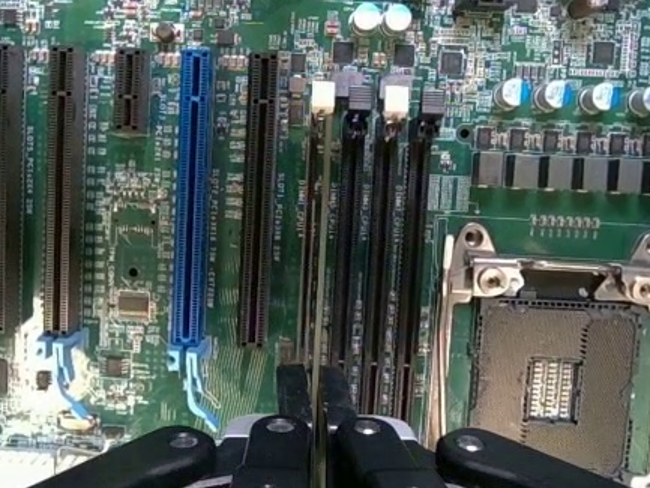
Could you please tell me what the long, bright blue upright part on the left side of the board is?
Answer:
A PCIe expansion slot
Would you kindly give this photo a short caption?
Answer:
Gripper working over a green motherboard
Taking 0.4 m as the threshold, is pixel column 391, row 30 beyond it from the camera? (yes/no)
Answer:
No.
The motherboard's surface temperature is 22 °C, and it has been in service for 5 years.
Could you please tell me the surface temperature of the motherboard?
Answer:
22 °C
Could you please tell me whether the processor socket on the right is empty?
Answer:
Yes, it's empty
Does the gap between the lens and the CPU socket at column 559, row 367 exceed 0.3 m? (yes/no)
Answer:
No.
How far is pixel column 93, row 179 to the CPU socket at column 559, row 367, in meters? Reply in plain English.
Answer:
Going straight from pixel column 93, row 179 to the CPU socket at column 559, row 367 covers 0.158 m.
